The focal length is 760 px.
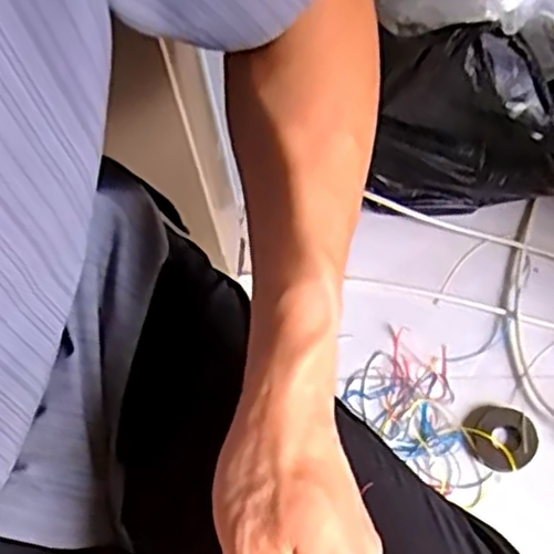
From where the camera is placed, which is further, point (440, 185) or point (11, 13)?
point (440, 185)

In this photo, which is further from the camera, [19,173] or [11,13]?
[19,173]

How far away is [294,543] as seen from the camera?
296 millimetres

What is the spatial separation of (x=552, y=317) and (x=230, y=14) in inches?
24.95

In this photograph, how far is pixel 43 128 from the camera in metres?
0.293

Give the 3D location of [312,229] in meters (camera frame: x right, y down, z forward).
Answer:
(0.017, -0.021, 0.352)

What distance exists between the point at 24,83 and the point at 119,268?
176 millimetres

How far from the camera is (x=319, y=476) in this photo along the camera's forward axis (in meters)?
0.314

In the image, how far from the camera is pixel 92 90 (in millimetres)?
297

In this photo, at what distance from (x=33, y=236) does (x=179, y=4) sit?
11.2cm

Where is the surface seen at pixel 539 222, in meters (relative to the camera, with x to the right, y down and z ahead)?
(0.319, -0.066, 0.910)

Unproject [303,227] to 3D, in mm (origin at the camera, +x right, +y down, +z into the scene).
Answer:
(13, -22, 350)

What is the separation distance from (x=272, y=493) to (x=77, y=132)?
0.161 m

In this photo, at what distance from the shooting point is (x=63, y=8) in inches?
10.48

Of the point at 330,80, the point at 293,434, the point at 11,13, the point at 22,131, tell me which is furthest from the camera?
the point at 330,80

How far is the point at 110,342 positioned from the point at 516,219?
62.5cm

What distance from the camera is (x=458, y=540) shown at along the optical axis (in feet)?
1.285

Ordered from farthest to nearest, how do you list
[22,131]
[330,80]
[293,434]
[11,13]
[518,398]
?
[518,398]
[330,80]
[293,434]
[22,131]
[11,13]

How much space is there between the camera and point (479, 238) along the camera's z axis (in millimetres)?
902

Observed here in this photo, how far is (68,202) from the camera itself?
1.050ft

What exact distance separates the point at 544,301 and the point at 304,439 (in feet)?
2.050

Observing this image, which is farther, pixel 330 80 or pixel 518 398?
pixel 518 398

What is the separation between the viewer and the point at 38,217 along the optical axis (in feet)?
1.021
